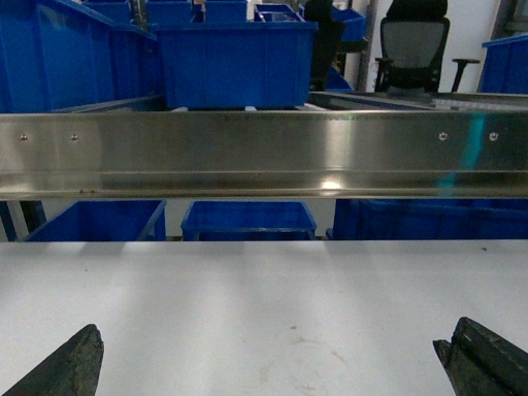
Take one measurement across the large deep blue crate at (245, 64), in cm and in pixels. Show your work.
Real size ≈ 31.8 cm
Endpoints: (162, 66), (309, 63)
Apparent size = √((309 - 162)² + (66 - 63)²) = 147 px
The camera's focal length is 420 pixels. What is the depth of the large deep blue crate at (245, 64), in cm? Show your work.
Depth = focal length × real size / apparent size = 420 × 31.8 / 147 = 90.9 cm
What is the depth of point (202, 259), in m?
0.529
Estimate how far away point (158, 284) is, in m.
0.484
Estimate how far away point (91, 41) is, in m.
0.733
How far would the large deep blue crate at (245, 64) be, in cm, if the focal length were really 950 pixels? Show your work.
Depth = focal length × real size / apparent size = 950 × 31.8 / 147 = 205.5 cm
